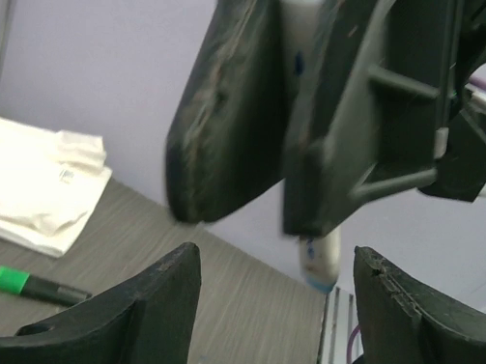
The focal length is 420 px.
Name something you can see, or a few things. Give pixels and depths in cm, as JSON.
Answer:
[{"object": "green-capped highlighter", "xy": [38, 286], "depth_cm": 49.4}, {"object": "white-bodied pen", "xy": [302, 38], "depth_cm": 8.4}]

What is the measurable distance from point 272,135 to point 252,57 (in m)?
0.019

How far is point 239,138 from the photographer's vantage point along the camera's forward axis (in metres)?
0.071

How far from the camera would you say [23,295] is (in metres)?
0.491

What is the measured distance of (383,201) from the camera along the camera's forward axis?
2.238 feet

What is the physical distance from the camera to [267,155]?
0.085m

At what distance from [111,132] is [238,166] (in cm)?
74.5

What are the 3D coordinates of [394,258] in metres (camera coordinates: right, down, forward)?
(0.270, 0.135, 0.713)

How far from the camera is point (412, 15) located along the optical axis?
0.349 feet

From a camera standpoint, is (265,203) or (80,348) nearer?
(80,348)

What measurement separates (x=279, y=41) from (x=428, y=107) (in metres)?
0.048

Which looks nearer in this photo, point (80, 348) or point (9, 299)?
point (80, 348)

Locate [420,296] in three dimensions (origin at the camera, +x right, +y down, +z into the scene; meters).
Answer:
(0.039, 0.026, 0.088)

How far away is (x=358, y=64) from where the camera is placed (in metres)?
0.069

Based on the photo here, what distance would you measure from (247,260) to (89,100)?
393 mm

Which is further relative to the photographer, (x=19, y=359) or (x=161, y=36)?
(x=161, y=36)

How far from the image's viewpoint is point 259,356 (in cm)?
55.9

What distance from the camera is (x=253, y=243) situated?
0.757 metres
